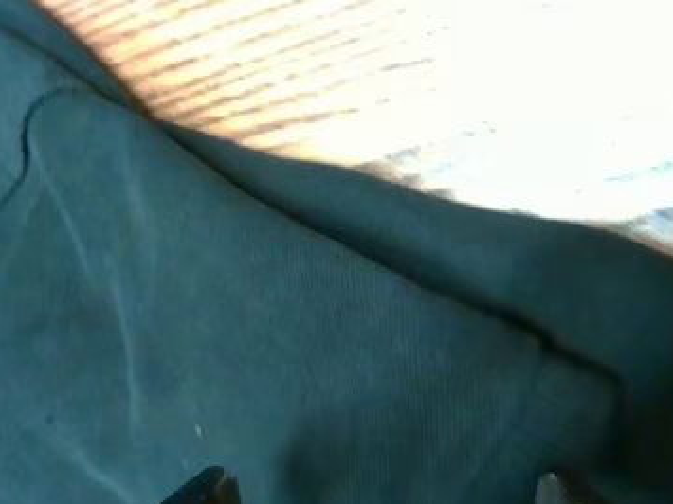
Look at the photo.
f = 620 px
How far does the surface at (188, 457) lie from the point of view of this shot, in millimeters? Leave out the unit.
129

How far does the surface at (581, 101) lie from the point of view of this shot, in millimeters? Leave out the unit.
111

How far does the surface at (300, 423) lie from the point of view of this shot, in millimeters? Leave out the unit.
112

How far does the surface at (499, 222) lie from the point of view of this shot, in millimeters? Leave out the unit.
112

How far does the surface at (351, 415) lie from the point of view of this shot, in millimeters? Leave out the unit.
109

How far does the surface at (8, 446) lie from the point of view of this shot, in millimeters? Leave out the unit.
169

